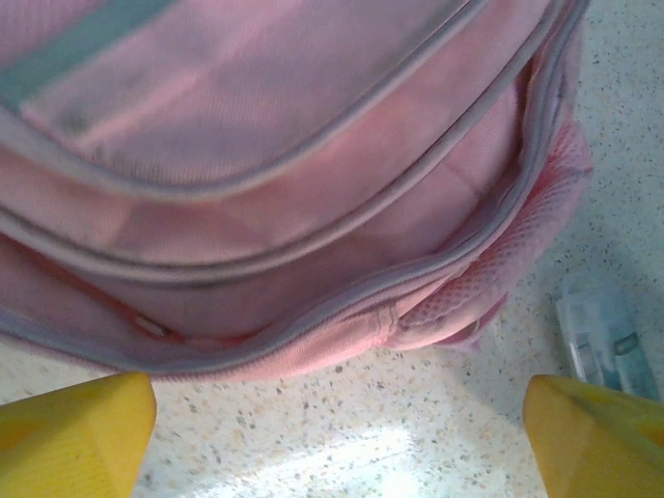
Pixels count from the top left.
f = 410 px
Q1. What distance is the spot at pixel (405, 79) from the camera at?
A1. 131 mm

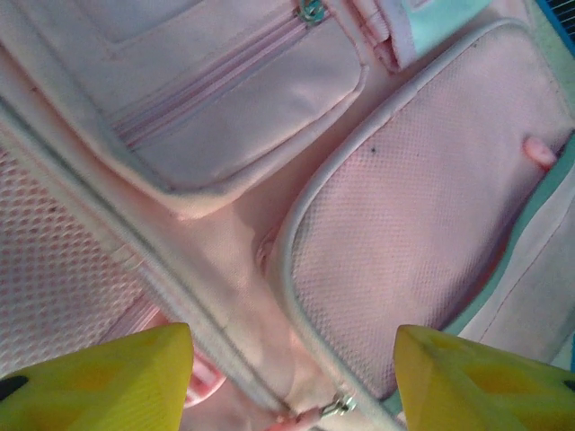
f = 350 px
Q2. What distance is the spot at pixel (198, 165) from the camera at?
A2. 114 mm

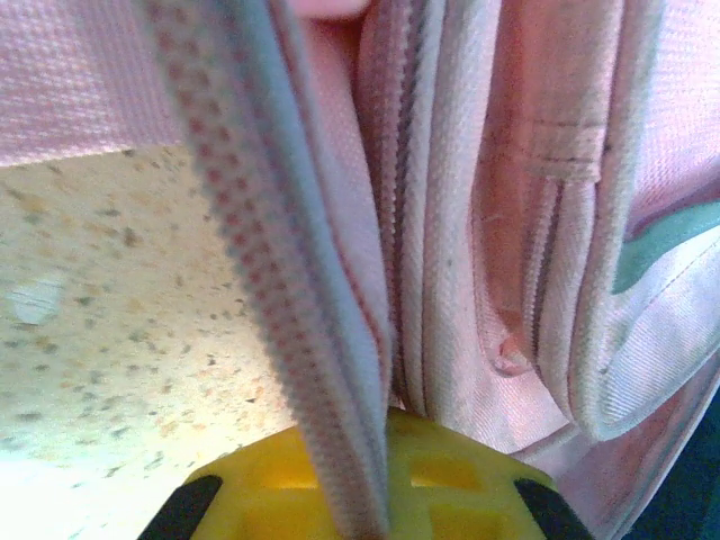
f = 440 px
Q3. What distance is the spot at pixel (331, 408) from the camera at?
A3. 56 mm

